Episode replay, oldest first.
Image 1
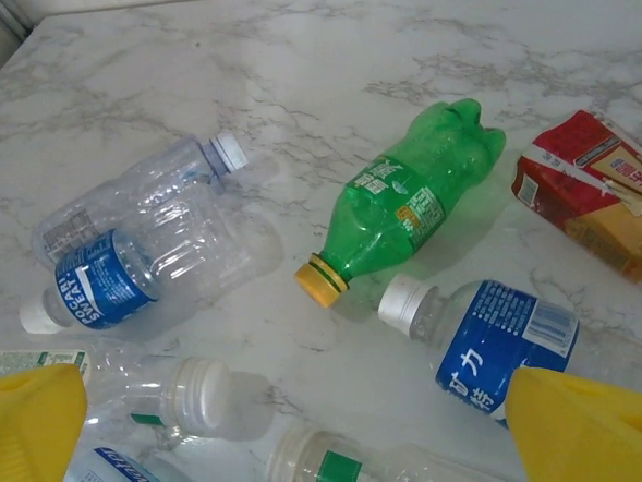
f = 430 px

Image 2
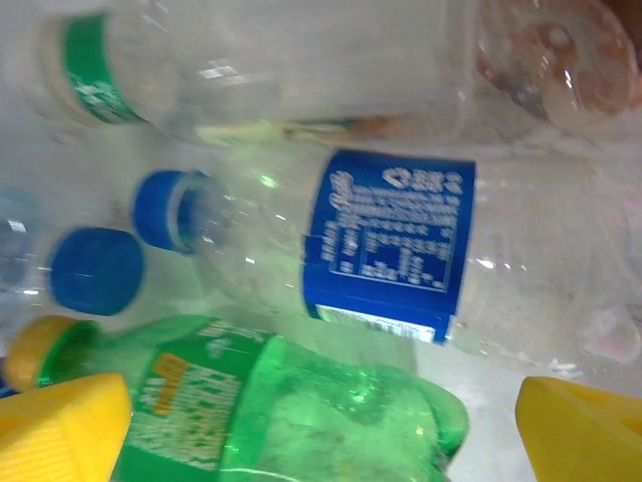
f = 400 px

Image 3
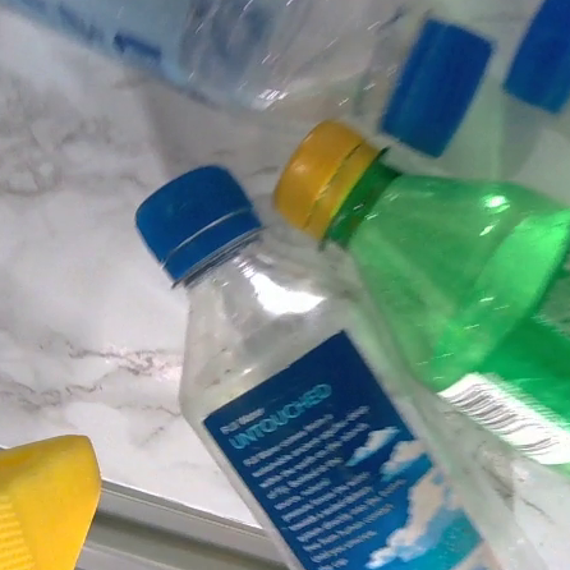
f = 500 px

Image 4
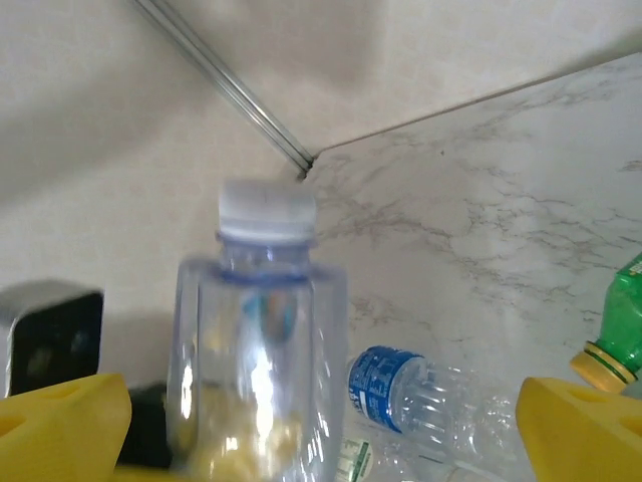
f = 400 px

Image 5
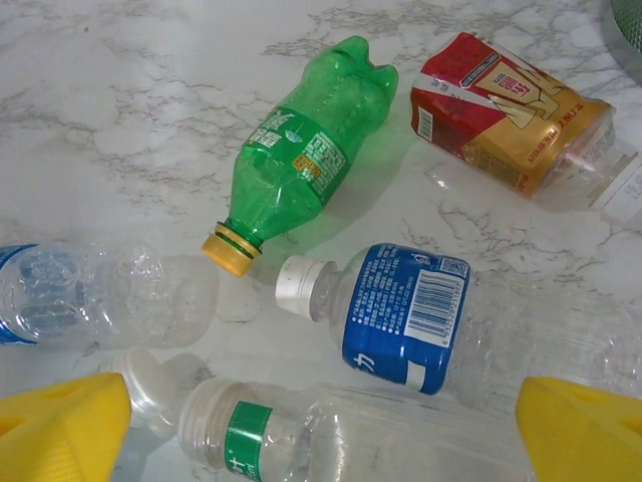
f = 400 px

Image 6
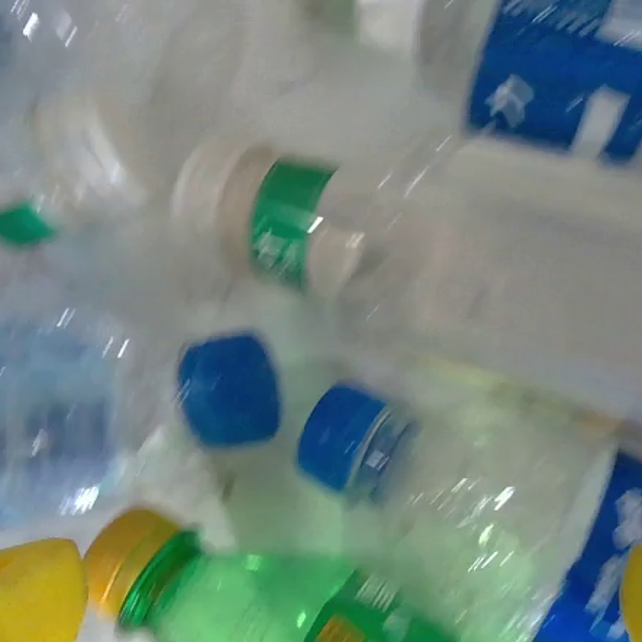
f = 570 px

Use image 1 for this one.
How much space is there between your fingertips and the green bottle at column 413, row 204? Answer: 18.0 centimetres.
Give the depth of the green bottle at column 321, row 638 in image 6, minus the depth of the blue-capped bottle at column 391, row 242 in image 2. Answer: 2.4 centimetres.
